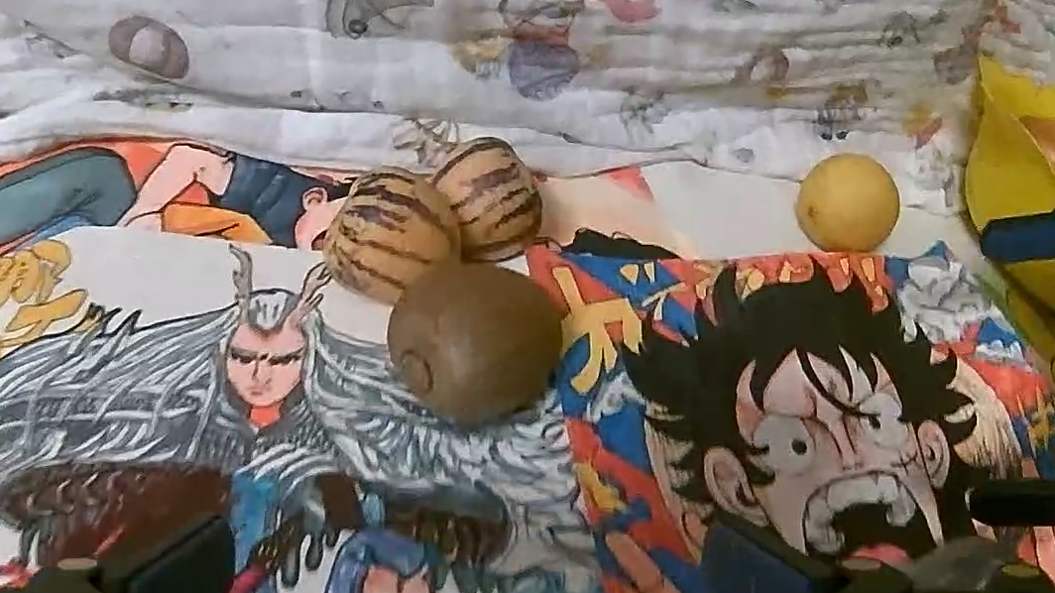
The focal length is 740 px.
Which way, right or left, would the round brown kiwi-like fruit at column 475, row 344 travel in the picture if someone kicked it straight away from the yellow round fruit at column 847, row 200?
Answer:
left
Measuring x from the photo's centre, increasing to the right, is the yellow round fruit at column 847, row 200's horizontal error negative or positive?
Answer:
positive
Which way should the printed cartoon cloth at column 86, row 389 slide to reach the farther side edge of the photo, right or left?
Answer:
right
